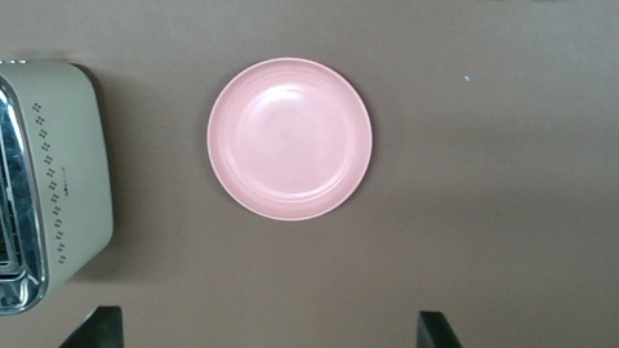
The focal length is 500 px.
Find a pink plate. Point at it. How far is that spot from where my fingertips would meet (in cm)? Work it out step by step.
Where the fingertips would meet: at (270, 338), depth ≈ 16.4 cm
Pink plate: at (290, 132), depth ≈ 62.2 cm
Forward = object depth − fingertip depth = 62.2 − 16.4 = 45.8 cm
Right of the fingertips ≈ -0.3 cm
Down from the fingertips ≈ -8.4 cm
Straight-line distance = √(forward² + right² + down²) = √(45.8² + (-0.3)² + (-8.4)²) = 46.6 cm
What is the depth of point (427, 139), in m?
0.61
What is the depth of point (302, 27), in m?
0.60
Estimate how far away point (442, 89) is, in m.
0.60
